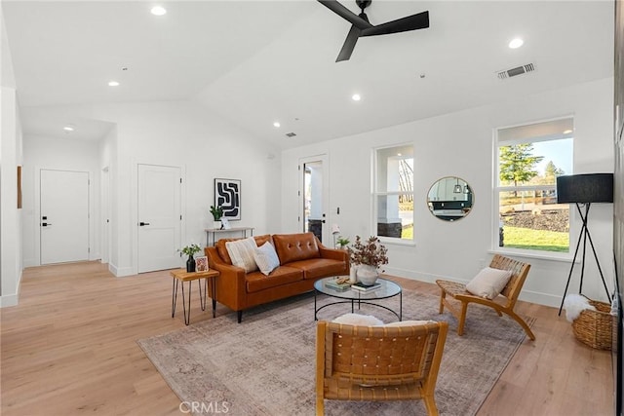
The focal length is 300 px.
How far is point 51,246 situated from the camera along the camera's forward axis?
248 inches

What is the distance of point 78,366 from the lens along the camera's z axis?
2.39m

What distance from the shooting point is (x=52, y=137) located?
6242mm

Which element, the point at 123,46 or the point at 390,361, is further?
the point at 123,46

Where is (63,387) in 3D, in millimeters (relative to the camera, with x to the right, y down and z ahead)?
(-1758, 1271, 2123)

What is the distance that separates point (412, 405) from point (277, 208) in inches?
243

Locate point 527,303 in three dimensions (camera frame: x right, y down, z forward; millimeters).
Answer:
(2814, 1245, 3904)

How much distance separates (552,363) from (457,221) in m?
2.44

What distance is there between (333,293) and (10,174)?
432cm

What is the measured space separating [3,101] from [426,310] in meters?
5.82

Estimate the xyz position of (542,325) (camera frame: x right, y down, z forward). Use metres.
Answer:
(2.46, 1.26, 3.19)

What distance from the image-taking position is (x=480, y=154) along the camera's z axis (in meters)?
4.37

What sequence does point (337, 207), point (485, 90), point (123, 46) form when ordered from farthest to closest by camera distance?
point (337, 207), point (485, 90), point (123, 46)

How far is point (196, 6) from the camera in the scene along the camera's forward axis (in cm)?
294

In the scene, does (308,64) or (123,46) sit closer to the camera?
(123,46)

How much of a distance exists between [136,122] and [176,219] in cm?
196

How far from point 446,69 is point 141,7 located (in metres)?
3.42

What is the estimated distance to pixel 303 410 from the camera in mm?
1868

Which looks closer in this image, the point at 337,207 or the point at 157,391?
the point at 157,391

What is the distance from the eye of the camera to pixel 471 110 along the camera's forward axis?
4.43 m

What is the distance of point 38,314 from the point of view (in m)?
3.52

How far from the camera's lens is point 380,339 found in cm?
138

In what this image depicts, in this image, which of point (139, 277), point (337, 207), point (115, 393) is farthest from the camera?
point (337, 207)
